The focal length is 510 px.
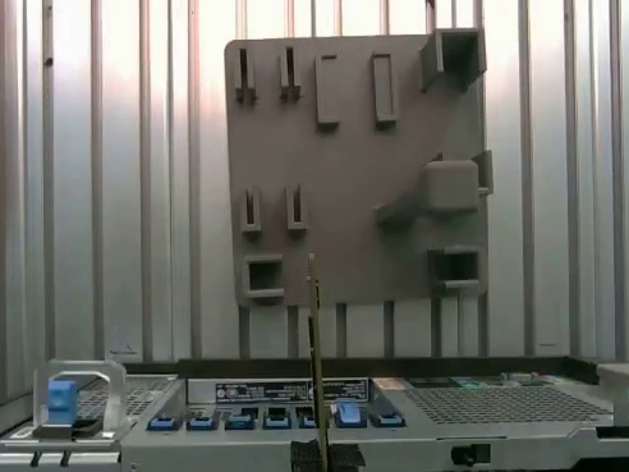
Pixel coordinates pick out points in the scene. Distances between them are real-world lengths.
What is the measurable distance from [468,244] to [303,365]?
6.56 inches

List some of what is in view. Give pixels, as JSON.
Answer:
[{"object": "ram", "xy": [316, 343]}]

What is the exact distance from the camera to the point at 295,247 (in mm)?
411

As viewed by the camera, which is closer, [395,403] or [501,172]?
[395,403]

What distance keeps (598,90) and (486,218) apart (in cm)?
14.9

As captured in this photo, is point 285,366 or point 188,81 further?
point 188,81

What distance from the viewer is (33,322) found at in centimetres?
39.5

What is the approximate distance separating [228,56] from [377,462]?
32.9cm

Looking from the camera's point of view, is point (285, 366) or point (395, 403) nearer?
point (395, 403)

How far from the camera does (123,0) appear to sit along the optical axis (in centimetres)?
42.4

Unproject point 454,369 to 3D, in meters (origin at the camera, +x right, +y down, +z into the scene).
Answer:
(0.111, 0.106, 0.402)

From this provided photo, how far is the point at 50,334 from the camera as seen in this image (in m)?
0.395

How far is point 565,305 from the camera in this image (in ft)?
1.414

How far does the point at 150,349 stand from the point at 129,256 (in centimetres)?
7.8

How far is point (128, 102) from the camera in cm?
41.6

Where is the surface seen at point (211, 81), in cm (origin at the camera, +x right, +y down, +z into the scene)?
(-8.5, -12.7, 42.3)

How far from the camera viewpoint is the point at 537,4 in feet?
1.480

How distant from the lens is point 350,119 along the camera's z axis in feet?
1.386
